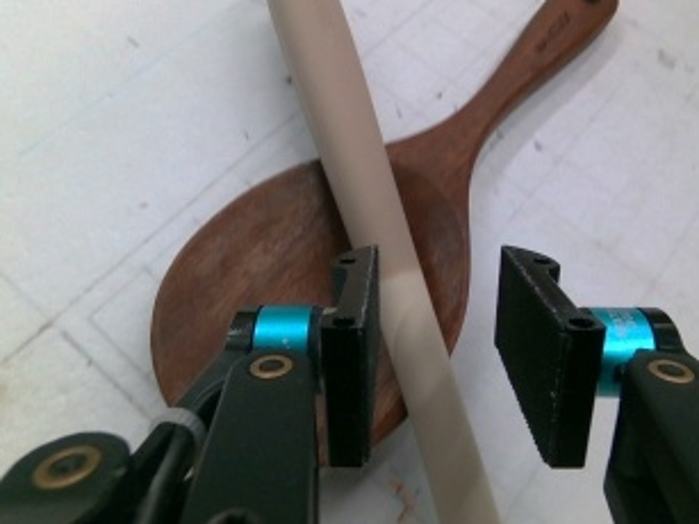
Can you tell if pixel (x=613, y=35) is closer to the camera than the beige handle at (x=365, y=197)? Return a boolean.
false
Please report the distance between the lens and pixel (x=121, y=53).
approximately 17.8 cm
Find the depth of pixel (x=595, y=269).
approximately 15.0 cm
Estimate how far from the lens pixel (x=543, y=251) is.
approximately 15.2 cm
Checking: how far is pixel (x=679, y=279) from my camera right now?
approximately 14.9 cm
